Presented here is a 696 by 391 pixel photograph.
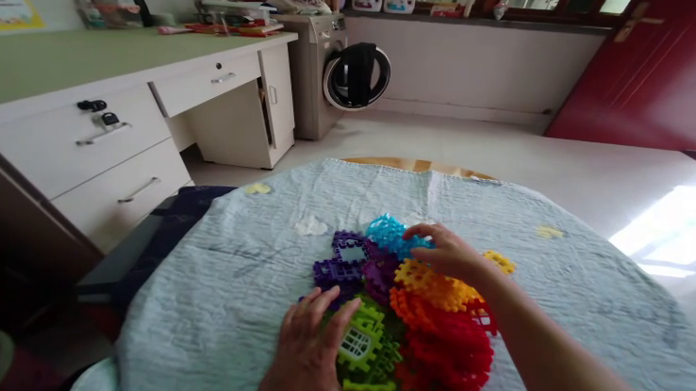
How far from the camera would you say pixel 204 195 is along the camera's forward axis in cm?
64.6

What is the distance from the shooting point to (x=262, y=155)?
56.64 inches

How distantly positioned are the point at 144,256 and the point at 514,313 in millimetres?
555

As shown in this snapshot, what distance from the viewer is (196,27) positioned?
0.986 metres

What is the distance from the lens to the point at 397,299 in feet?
1.348

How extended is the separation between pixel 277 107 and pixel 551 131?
196.8 cm

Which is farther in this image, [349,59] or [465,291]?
[349,59]

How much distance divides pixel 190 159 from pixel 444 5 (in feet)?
6.387

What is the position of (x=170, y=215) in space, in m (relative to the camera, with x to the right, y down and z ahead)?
(-0.342, 0.045, 0.605)

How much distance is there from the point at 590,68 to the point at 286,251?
7.301 ft

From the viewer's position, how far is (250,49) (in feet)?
2.931

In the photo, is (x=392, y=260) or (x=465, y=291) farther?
(x=392, y=260)

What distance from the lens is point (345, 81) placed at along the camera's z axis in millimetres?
1624

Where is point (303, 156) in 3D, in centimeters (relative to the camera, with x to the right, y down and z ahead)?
(-25.5, -29.8, 166.8)

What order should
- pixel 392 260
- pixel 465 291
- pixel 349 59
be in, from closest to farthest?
pixel 465 291 < pixel 392 260 < pixel 349 59

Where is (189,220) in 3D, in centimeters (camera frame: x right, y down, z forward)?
(-29.5, 5.6, 58.6)

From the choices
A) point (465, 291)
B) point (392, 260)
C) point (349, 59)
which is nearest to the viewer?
point (465, 291)

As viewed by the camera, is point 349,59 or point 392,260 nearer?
point 392,260

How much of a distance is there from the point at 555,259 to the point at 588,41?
2.135 metres

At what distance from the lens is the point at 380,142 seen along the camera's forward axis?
1.826m

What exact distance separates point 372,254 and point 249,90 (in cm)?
99.7

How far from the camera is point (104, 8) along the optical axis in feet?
2.949

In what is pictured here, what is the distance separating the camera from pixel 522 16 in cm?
153.6
